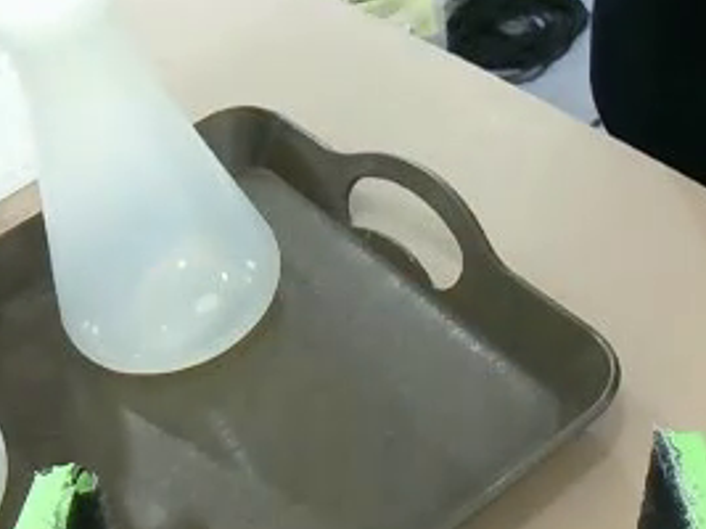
Question: Tell me how far into the scene the tray near <384, 416> sits, measured from the camera.
Answer: approximately 37.4 cm

Question: What's the camera depth reading for the point at <419, 313>?
Answer: approximately 41.1 cm

Question: Need the camera-distance difference: the point at <657, 189> minus the point at <294, 469>.
Answer: approximately 7.7 cm

Question: Along the viewing direction, how far away is the point at <511, 263>?
Answer: approximately 42.6 cm

Question: Is the point at <630, 527> or is the point at <598, 284> the farther one from the camera?
Answer: the point at <598, 284>

Question: camera to the point at <305, 400> distance pls
Answer: approximately 38.7 cm

Question: How far off is the point at <511, 263> from the tray near <384, 416>?
Answer: approximately 9.9 cm

